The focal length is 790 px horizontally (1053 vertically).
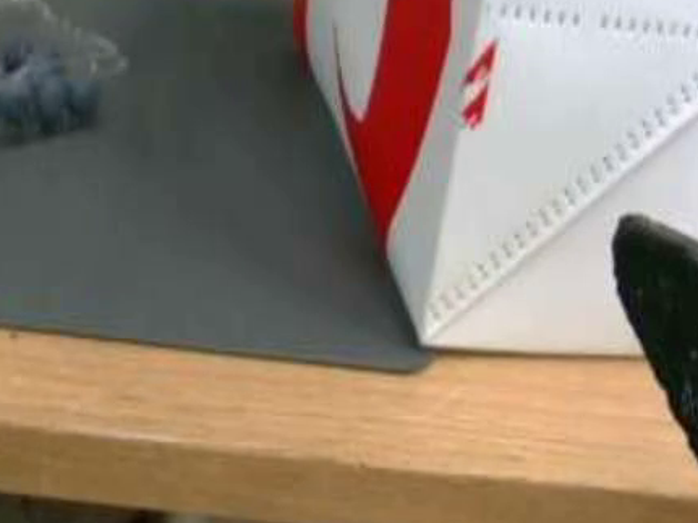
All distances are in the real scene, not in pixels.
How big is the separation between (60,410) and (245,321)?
2.84 inches

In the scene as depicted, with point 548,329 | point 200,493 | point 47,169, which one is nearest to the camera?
point 200,493

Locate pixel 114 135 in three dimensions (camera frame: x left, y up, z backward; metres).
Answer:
(0.120, 0.047, -0.382)

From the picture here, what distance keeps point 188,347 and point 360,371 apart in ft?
0.186

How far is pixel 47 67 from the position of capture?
0.378 meters

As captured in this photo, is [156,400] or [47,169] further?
[47,169]

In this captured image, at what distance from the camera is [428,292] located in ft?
0.854

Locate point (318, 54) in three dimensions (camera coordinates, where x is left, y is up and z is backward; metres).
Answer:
(0.018, 0.082, -0.412)

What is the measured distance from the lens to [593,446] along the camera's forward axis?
24.5 cm

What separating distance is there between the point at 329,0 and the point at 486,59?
0.524 ft

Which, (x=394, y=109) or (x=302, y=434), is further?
(x=394, y=109)

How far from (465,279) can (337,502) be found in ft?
0.232

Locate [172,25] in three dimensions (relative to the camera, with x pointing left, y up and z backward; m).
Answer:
(0.124, 0.123, -0.527)

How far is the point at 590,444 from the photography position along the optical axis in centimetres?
24.6

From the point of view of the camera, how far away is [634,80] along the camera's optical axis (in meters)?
0.246

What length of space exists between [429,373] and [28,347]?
0.131m

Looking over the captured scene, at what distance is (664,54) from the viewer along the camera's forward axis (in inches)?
9.67

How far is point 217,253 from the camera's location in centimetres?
30.9

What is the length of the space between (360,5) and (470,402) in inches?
5.40

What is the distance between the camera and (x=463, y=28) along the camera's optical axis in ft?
0.779

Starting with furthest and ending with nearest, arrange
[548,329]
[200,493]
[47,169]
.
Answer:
[47,169] → [548,329] → [200,493]

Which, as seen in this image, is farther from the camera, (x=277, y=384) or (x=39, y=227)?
(x=39, y=227)

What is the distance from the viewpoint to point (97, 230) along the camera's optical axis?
0.309m
